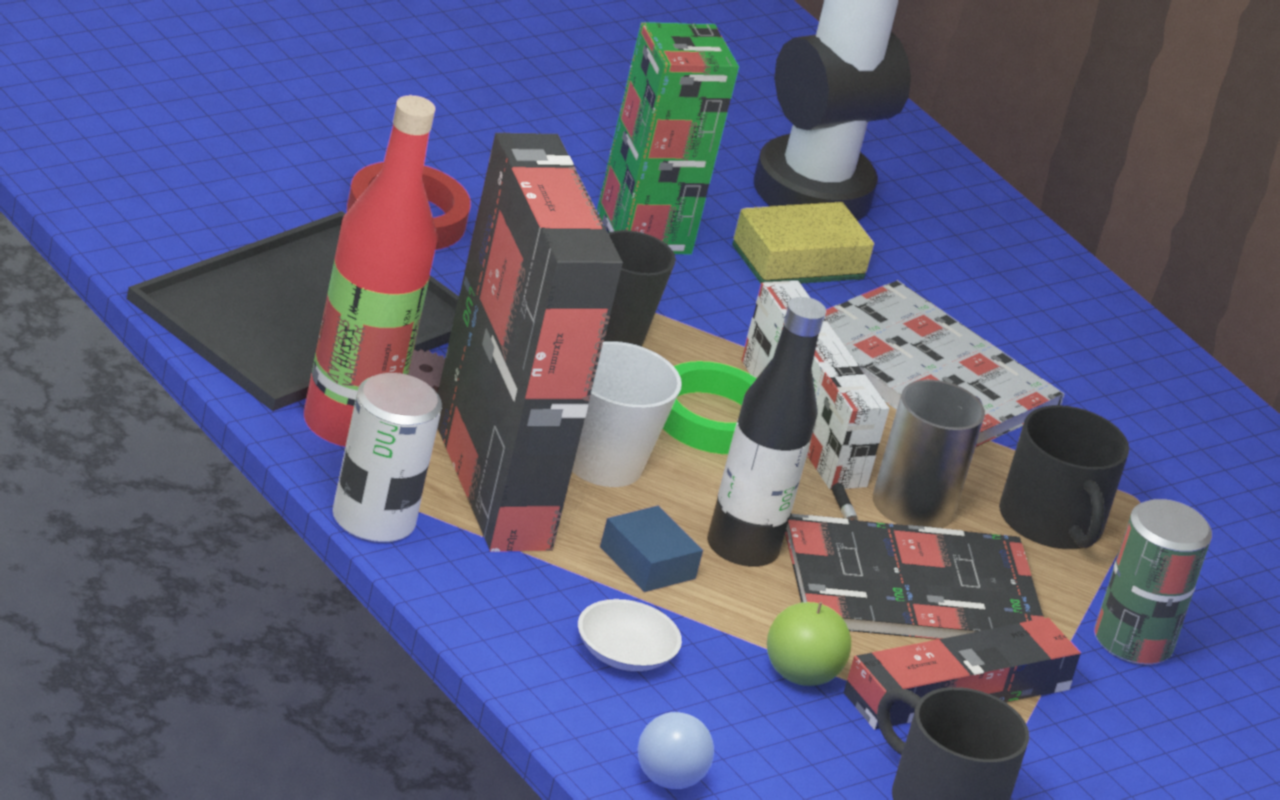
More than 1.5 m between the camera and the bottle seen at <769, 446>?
yes

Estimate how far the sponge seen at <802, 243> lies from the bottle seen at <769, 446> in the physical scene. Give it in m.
about 0.45 m

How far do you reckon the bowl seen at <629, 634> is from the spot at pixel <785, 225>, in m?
about 0.60 m

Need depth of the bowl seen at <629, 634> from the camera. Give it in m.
about 3.68 m

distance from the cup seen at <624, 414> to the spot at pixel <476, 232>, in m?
about 0.19 m

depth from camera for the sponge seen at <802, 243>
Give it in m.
about 4.14 m

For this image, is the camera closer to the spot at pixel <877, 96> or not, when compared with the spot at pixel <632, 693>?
no

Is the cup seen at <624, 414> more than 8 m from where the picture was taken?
no

